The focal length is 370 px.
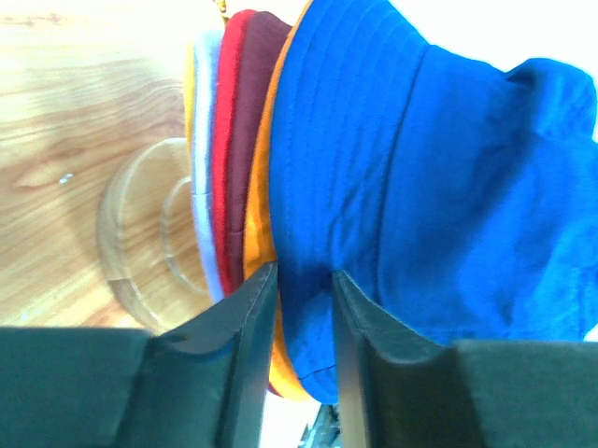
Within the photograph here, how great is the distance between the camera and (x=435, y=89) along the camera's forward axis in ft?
0.491

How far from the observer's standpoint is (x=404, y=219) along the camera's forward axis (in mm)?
142

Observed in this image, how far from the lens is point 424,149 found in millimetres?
144

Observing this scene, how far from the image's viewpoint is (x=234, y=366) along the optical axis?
0.202 ft

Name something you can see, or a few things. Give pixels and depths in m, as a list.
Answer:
- navy hat (420, 168): 0.143 m

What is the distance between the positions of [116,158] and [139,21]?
120mm

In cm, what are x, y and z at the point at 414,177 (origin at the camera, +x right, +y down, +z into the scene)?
(4.3, -1.9, 14.2)

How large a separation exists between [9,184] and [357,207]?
0.182m

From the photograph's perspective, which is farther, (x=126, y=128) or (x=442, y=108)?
(x=126, y=128)

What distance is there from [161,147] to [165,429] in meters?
0.256

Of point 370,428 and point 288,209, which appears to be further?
point 288,209

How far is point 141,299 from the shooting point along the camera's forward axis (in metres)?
0.233

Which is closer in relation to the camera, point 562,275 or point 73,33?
point 562,275

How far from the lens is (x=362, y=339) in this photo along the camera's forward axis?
0.077m

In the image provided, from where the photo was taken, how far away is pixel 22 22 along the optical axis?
0.206m

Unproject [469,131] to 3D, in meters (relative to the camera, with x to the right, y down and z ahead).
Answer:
(0.066, -0.039, 0.146)

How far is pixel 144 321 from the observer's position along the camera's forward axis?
0.804 ft

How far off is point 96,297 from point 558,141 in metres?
0.253
